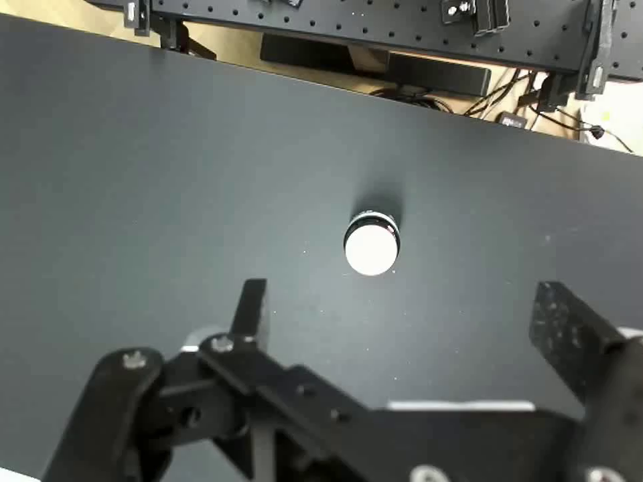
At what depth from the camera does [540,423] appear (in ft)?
0.30

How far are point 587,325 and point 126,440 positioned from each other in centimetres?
11.3

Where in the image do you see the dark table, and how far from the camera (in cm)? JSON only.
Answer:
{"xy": [115, 168], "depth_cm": 66.0}

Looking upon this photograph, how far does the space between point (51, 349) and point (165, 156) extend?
1.149 ft

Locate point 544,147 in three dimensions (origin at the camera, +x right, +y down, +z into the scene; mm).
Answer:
(266, -112, 595)

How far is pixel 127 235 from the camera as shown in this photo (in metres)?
0.68

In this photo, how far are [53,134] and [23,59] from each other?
0.333 ft

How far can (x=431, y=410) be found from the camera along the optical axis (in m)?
0.10

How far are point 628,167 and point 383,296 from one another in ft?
1.08

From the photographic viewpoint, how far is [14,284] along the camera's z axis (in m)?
0.72

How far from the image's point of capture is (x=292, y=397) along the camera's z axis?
8.9 cm

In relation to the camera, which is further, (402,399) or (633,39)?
(402,399)

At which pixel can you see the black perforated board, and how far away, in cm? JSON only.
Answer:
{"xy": [390, 21], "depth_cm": 56.7}

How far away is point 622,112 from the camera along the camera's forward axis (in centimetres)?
131.8

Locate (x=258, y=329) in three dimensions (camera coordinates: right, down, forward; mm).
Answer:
(-16, 23, 128)

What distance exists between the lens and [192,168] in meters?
0.65

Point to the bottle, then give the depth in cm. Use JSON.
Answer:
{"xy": [372, 250], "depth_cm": 52.8}

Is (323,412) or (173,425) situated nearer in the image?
(323,412)

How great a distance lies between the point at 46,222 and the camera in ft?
2.26

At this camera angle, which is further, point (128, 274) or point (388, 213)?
point (128, 274)
